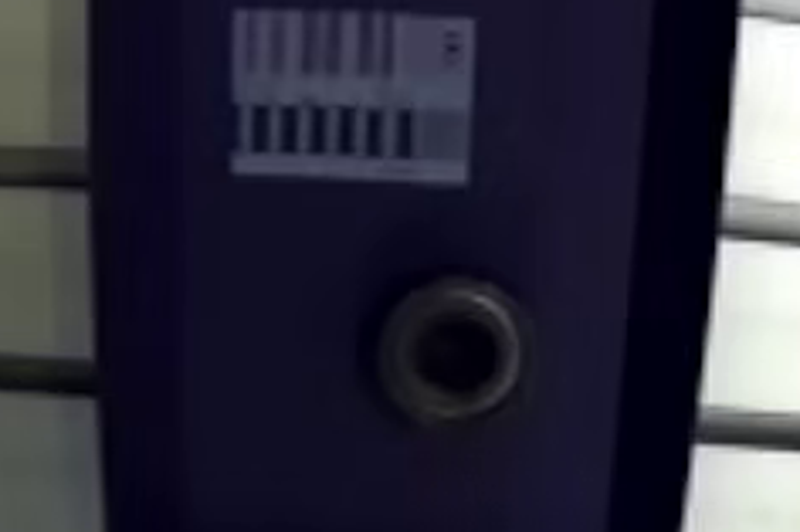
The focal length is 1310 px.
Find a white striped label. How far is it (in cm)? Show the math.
Location: (350, 76)
Opposite edges: (232, 98), (472, 98)
Span in the image = 472 - 232 = 240 px
Real span ≈ 5.0 cm
Depth = focal length * real span / span in the image = 1310 * 5.0 / 240 = 27.3 cm
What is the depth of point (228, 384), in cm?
29.0
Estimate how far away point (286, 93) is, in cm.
26.5
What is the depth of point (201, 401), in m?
0.29
